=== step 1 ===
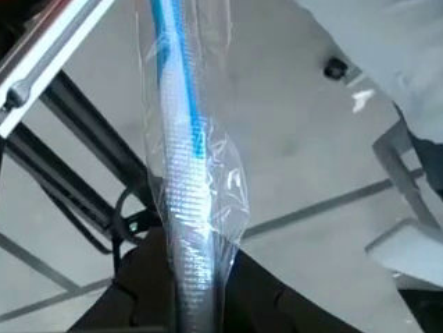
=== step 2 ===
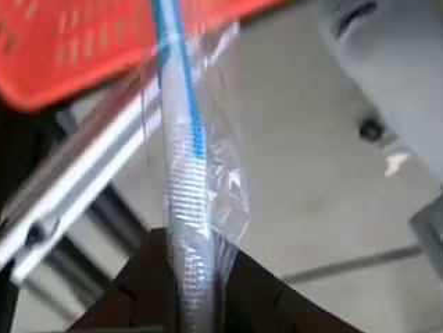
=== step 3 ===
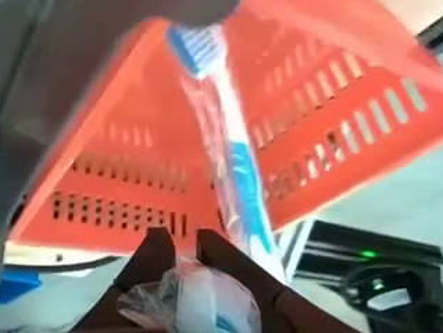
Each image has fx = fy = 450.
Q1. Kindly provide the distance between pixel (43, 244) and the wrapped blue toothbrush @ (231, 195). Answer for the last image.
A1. roughly 9 cm

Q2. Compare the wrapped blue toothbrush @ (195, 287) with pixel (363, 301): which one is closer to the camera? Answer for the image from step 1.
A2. the wrapped blue toothbrush @ (195, 287)

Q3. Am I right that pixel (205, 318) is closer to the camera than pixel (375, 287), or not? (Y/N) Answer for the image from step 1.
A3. Y

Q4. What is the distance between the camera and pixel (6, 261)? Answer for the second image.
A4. Somewhere near 16 cm.

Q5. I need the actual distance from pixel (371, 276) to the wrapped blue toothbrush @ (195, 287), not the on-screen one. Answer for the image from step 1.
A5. Approximately 297 cm.

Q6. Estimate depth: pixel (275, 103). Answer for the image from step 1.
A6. 167 cm from the camera.

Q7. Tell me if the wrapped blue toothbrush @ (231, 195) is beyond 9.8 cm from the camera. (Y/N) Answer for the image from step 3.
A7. Y

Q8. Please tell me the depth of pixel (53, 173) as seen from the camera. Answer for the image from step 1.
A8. Its depth is about 34 cm.

